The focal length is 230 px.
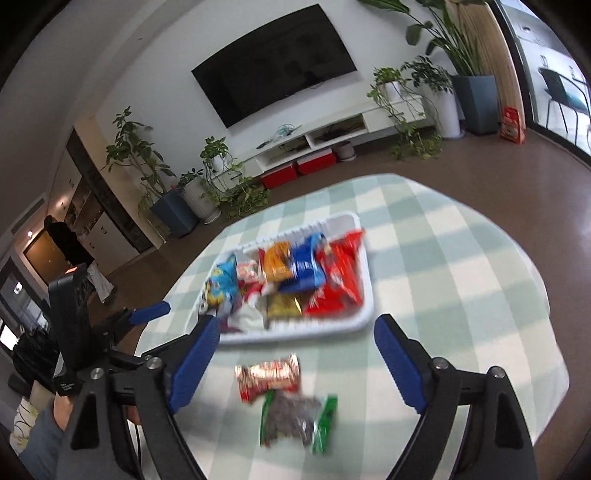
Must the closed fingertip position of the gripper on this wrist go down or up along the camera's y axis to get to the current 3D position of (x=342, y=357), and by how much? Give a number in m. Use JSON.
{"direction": "down", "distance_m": 0.068}

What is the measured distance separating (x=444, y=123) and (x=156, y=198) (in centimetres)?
309.4

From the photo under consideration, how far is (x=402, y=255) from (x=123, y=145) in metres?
2.614

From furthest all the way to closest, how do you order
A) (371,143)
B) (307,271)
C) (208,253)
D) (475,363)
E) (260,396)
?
(371,143), (208,253), (307,271), (260,396), (475,363)

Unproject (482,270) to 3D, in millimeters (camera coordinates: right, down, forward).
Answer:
(214, 16, 195)

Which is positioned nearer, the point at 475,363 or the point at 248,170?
the point at 475,363

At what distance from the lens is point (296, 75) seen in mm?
1511

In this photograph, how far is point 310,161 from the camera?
1.927m

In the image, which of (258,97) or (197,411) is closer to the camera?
(197,411)

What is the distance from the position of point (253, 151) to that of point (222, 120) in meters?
0.463

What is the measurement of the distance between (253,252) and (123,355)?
0.863ft

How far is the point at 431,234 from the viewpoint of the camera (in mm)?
269

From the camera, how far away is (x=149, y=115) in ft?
5.771

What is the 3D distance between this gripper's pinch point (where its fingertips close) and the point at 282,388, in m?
0.119

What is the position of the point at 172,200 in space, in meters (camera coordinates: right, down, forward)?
(-1.338, -0.599, 2.132)

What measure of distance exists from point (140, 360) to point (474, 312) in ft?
1.003

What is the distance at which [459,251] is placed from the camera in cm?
22.8

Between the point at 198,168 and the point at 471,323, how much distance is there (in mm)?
2544

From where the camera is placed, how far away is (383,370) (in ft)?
0.597

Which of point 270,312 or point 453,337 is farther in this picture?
point 270,312

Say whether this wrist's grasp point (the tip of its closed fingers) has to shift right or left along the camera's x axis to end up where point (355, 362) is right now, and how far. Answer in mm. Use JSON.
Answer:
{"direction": "right", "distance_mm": 57}

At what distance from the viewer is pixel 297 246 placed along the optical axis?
12.43 inches

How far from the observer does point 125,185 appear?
7.378ft

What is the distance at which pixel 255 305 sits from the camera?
0.890 feet

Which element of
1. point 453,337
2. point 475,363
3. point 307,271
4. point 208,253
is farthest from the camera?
point 208,253

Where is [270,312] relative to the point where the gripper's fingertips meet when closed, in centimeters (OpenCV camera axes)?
(-3.3, 3.4, 14.6)

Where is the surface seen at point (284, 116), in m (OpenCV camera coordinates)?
(-0.111, -1.292, 1.812)
